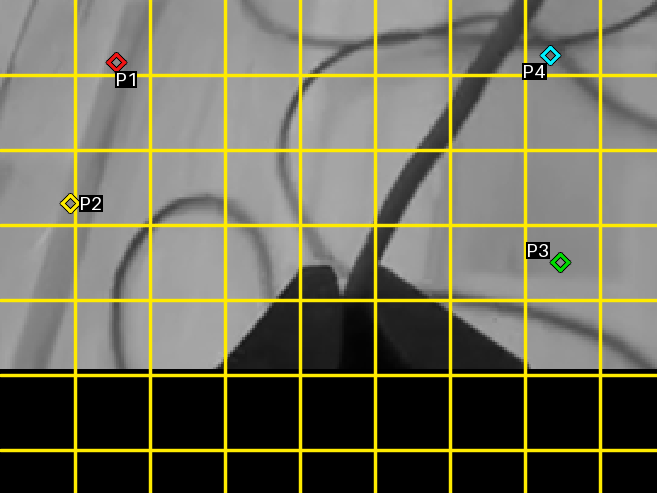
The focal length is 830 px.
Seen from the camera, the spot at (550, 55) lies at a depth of 25.7 centimeters.
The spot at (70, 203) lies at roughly 27.5 centimeters from the camera.
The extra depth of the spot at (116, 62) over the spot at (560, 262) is 7.5 centimeters.
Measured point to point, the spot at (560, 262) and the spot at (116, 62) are 17.1 centimeters apart.
